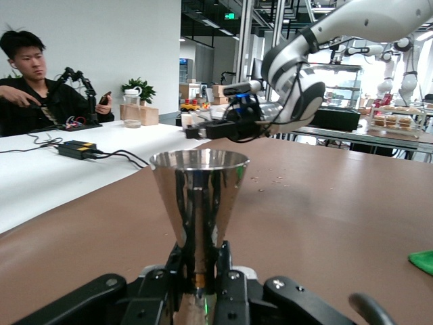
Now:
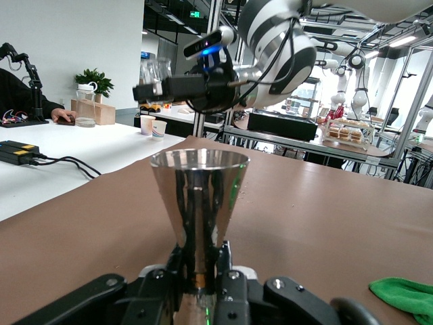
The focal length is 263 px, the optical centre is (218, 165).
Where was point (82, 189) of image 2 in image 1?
[133, 177]
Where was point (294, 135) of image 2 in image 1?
[335, 126]
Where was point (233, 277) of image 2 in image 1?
on the gripper
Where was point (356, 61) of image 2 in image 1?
[403, 43]
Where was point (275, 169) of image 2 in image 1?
[313, 157]
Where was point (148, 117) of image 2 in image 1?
[188, 115]
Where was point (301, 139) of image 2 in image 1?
[343, 129]
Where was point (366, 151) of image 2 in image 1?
[417, 138]
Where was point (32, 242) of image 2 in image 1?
[97, 215]
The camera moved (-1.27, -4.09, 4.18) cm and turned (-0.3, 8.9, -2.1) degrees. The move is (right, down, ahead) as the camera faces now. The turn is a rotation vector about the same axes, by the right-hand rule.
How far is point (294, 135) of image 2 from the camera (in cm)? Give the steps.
Same point in image 1: (335, 126)
Lens distortion: small
Corrected for the turn = (335, 126) rotated by (0.3, -8.9, 2.1) degrees = (290, 130)
Parallax in y = 130 − 135 = -5 px, too small to triangulate
Depth by eye ≈ 187.7 cm
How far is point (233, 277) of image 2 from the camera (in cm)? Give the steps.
Same point in image 1: it moves with the camera, so can't triangulate
Depth by eye ≈ 11.7 cm
